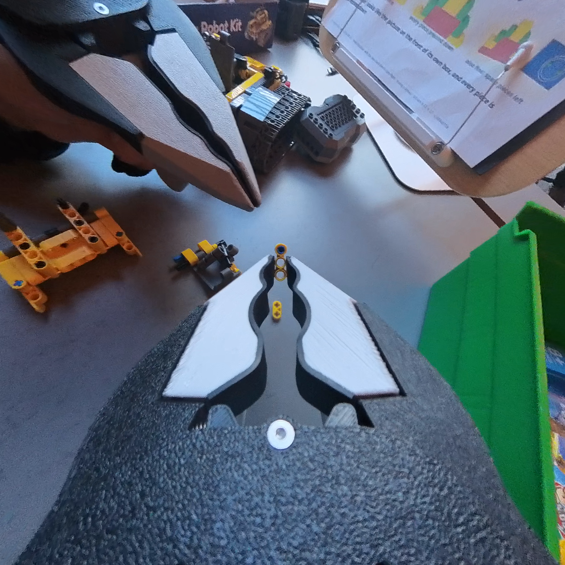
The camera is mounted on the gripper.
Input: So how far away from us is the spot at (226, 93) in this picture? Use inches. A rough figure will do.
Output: about 10 inches
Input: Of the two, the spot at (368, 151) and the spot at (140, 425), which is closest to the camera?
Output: the spot at (140, 425)
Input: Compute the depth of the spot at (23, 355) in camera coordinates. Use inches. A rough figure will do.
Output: about 6 inches
